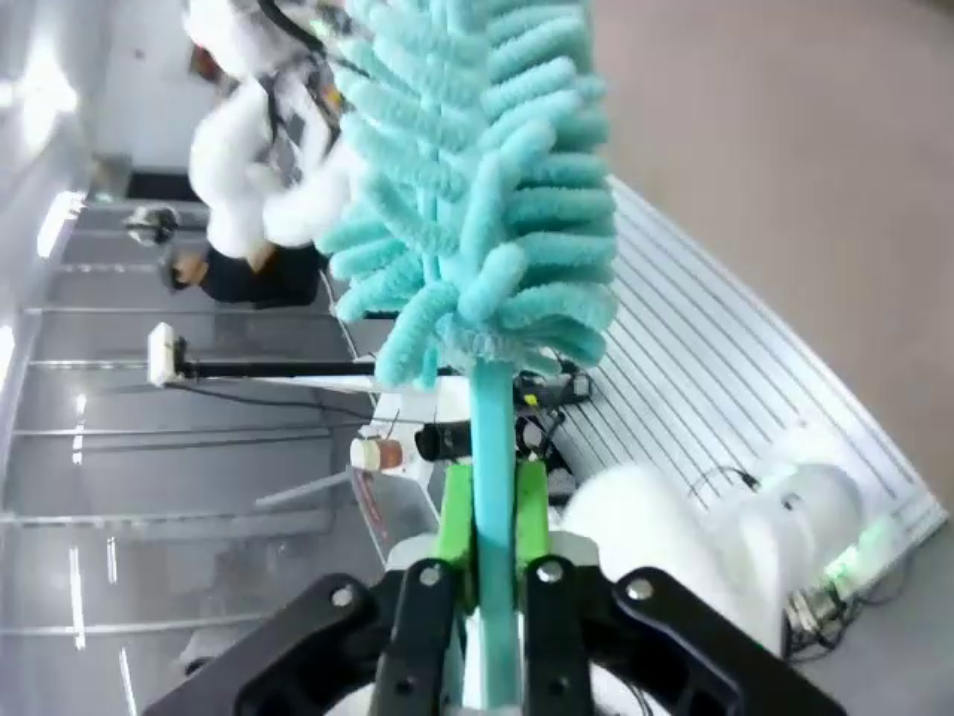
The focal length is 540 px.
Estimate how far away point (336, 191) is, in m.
0.912
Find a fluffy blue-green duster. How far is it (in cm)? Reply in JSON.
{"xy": [479, 231], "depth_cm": 10.8}
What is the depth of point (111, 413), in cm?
308.1
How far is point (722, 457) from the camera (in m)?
0.741
